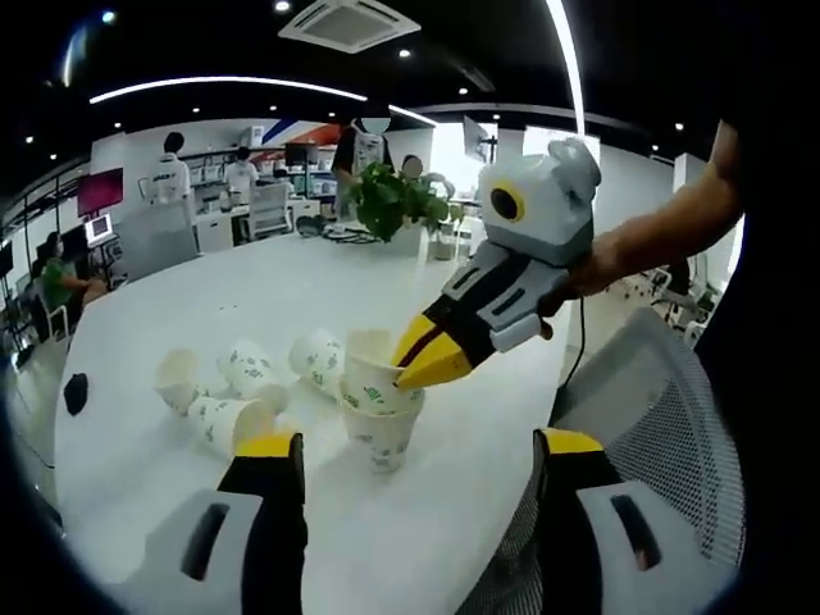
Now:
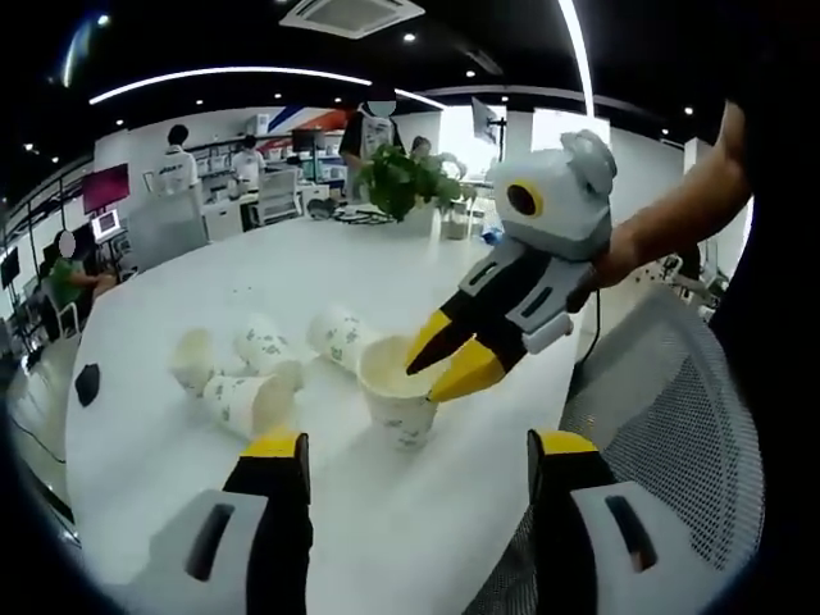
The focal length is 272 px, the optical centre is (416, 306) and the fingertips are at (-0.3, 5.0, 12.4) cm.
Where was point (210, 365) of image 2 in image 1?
[195, 386]
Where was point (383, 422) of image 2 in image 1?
[361, 439]
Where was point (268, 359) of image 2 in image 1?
[251, 382]
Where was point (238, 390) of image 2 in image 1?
[220, 412]
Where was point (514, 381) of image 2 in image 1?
[494, 404]
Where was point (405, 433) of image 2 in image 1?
[377, 452]
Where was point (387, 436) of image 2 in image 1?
[364, 454]
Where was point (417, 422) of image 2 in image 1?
[390, 441]
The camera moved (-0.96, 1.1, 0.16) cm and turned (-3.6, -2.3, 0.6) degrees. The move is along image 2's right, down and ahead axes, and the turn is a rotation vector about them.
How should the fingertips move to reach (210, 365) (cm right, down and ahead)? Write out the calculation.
Same point in image 1: (195, 386)
Lens distortion: too large to triangulate
Estimated depth ≈ 21.6 cm
Right of the camera ≈ -21.3 cm
Down from the camera ≈ 6.1 cm
Offset = (right, down, depth) - fingertips = (-21.3, 6.1, 21.6) - (-0.3, 5.0, 12.4) = (-21.0, 1.1, 9.2) cm
Between the fingers? no
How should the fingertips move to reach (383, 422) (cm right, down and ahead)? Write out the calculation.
Same point in image 1: (361, 439)
Lens distortion: small
With the camera's turn undone = (361, 439) rotated by (3.6, 2.3, -0.6) degrees = (375, 418)
Disparity in x = 375 - 383 = -8 px, too small to triangulate
Estimated depth ≈ 20.0 cm
Right of the camera ≈ -2.6 cm
Down from the camera ≈ 9.2 cm
Offset = (right, down, depth) - fingertips = (-2.6, 9.2, 20.0) - (-0.3, 5.0, 12.4) = (-2.3, 4.2, 7.6) cm
Between the fingers? no
